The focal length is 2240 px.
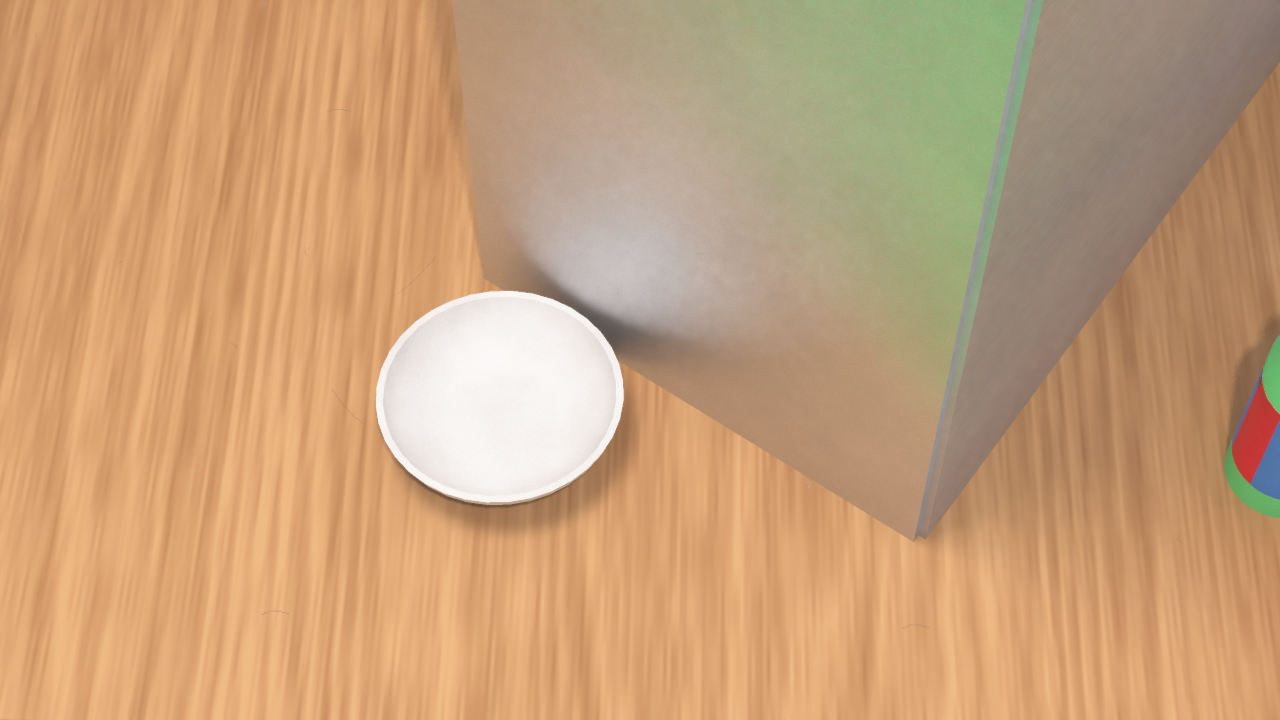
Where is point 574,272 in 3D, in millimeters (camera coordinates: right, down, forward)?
(-28, -37, 946)

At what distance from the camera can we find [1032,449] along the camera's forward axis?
95.6 cm

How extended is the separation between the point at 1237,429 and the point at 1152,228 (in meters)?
0.12

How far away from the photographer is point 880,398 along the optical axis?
86.4 centimetres

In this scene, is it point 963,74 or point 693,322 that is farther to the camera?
point 693,322

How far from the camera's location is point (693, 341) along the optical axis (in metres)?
0.93

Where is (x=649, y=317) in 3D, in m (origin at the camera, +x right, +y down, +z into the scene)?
(0.004, -0.018, 0.933)

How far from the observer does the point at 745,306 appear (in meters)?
0.88

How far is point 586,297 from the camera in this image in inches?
37.63

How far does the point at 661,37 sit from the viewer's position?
77.8 cm

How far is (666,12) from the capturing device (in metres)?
0.77

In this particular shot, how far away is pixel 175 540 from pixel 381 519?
8.6 cm

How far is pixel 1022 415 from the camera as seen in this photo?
965mm

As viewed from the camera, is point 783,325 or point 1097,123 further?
point 783,325

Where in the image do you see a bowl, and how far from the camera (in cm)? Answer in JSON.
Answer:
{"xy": [499, 397], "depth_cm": 96.6}

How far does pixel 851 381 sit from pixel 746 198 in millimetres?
93

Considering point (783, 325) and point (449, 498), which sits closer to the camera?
point (783, 325)

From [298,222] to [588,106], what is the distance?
0.748 feet
